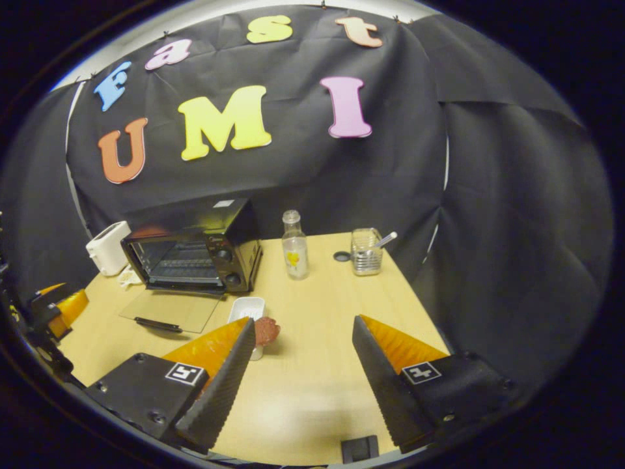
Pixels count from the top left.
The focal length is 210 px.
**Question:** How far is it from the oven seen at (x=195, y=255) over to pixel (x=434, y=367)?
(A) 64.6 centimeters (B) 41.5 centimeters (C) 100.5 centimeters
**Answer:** A

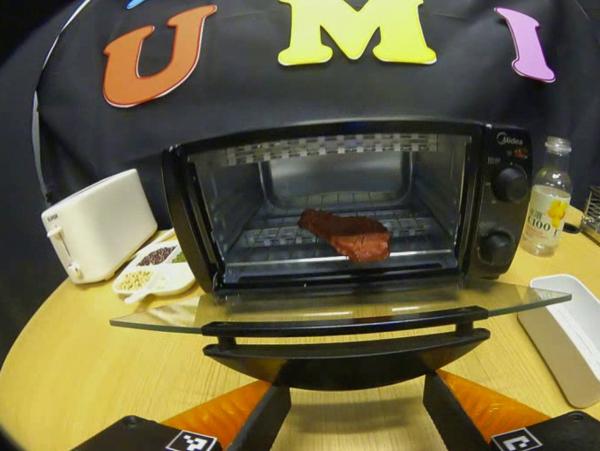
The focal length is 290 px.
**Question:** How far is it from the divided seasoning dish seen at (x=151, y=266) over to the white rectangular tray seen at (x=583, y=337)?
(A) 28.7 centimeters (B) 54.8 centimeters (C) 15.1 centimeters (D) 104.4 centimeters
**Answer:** B

